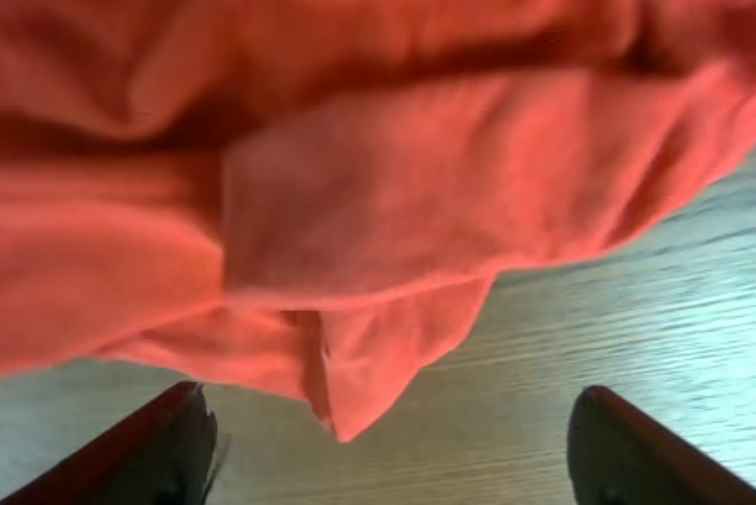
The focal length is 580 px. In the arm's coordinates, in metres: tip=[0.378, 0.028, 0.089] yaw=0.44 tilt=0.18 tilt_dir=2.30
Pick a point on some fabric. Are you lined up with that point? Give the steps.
Fabric: at (225, 111)
Going straight down, the gripper lands at: (404, 251)
Error right in the image ≈ -0.058 m
Error up in the image ≈ 0.039 m
Image right, in the arm's axes = (cos(yaw), sin(yaw)) = (cos(0.44), sin(0.44)) = (0.905, 0.426)
Image up, in the arm's axes = (-sin(yaw), cos(yaw)) = (-0.426, 0.905)
Move = error right × image right + error up × image up = -0.058 × (0.905, 0.426) + 0.039 × (-0.426, 0.905) = (-0.069, 0.011) m
Goal = tip + move = (0.378, 0.028) + (-0.069, 0.011) = (0.309, 0.039) m
Distance to move = √((-0.069)² + 0.011²) = 0.070 m
Lined up (within 0.02 m)? 0.070 ≥ 0.02, so no
